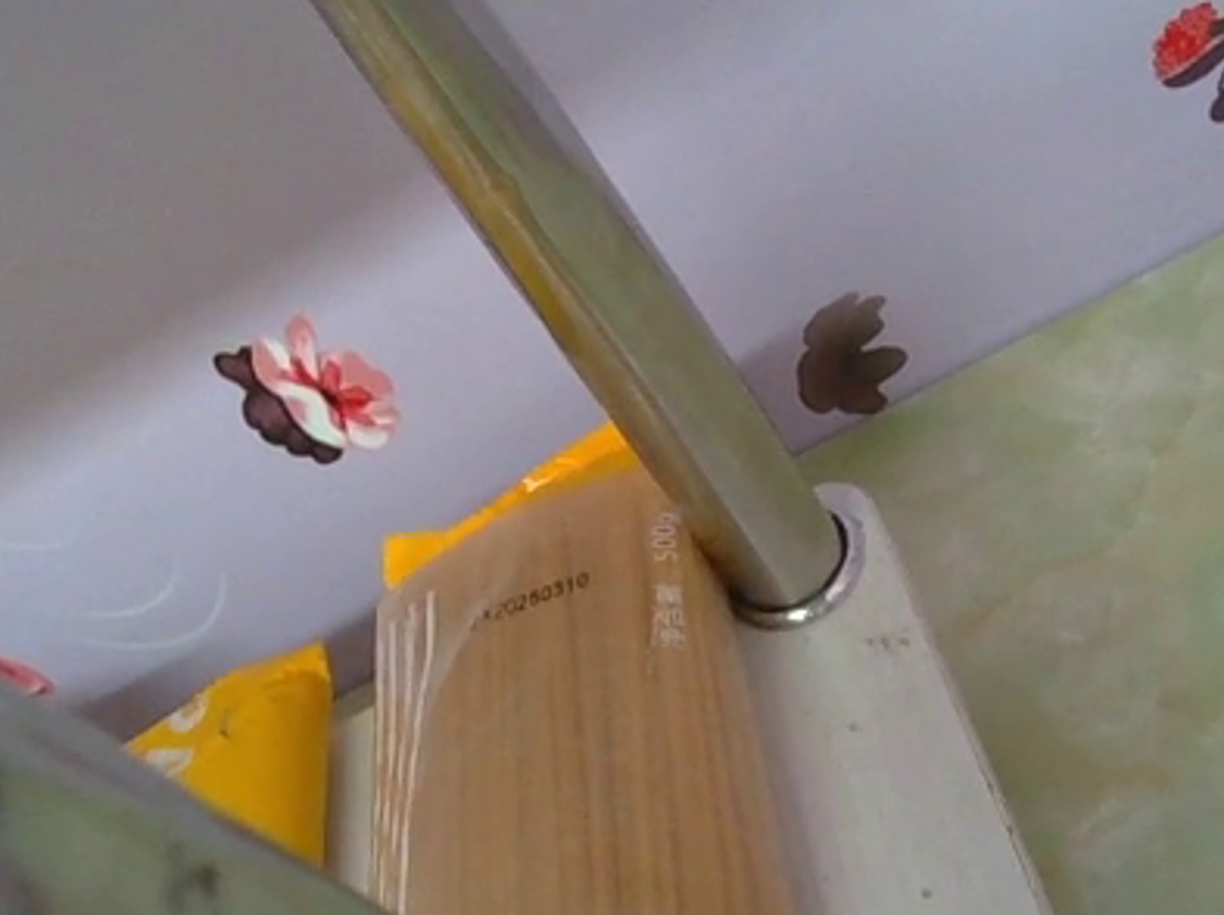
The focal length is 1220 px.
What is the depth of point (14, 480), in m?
0.314
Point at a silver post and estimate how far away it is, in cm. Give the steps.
Position in the image: (450, 76)
Edges: (481, 234), (590, 156)
Apparent size = sqrt((590 - 481)^2 + (234 - 156)^2) = 134 px
Real size ≈ 2.0 cm
Depth = focal length * real size / apparent size = 1220 * 2.0 / 134 = 18.2 cm
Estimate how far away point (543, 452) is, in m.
0.344
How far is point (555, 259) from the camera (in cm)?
18.6
